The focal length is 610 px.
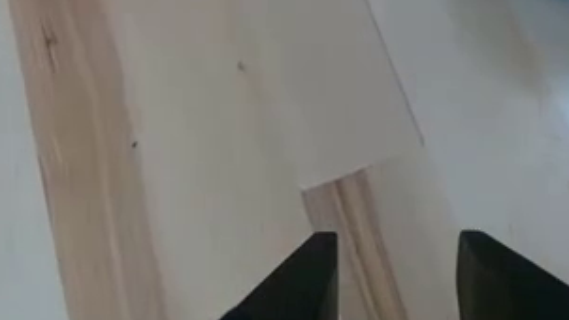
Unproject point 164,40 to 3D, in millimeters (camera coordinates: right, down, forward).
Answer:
(-44, -45, 232)

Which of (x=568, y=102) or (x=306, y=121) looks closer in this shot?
(x=568, y=102)

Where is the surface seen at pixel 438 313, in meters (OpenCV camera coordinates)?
(0.047, 0.046, 0.182)

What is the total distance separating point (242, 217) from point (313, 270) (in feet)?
0.393

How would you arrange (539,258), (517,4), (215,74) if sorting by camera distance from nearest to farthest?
1. (539,258)
2. (517,4)
3. (215,74)

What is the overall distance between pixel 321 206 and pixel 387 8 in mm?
73

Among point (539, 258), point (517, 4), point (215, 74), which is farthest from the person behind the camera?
point (215, 74)

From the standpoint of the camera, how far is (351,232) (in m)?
0.195

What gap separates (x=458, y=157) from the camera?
0.626 ft

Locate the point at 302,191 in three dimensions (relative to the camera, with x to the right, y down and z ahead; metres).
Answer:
(0.006, 0.010, 0.203)

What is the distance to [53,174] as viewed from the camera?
0.757 feet

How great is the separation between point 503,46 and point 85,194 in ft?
0.507

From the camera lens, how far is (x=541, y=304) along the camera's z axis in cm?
7.2

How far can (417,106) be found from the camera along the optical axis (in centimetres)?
19.9

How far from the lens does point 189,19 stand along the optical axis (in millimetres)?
231

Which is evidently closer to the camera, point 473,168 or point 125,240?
point 473,168

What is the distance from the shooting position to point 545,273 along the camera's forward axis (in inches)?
3.24

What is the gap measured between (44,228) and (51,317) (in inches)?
1.24

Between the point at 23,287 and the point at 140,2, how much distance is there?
0.369 feet

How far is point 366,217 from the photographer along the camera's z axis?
0.639ft

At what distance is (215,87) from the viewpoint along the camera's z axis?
0.221 m

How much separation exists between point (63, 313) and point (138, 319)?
29mm

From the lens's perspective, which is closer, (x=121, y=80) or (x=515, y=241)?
(x=515, y=241)
